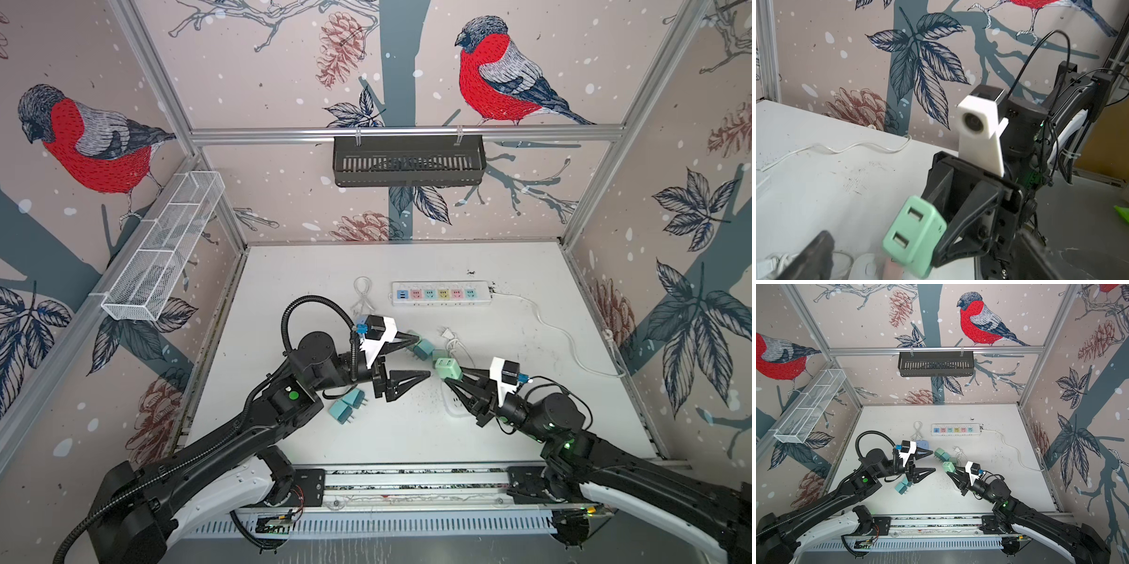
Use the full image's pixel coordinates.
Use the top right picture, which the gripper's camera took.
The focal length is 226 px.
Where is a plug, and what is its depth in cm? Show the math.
Position in the image: (913, 236)
Edges: (893, 222), (935, 246)
Apparent size = √((935 − 893)² + (246 − 222)²) = 48 px
Physical size ≈ 3.4 cm
Distance = focal length × physical size ÷ apparent size = 226 × 3.4 ÷ 48 = 16.0 cm
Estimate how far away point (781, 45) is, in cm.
75.0
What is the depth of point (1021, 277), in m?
0.086
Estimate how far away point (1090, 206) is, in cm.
60.0
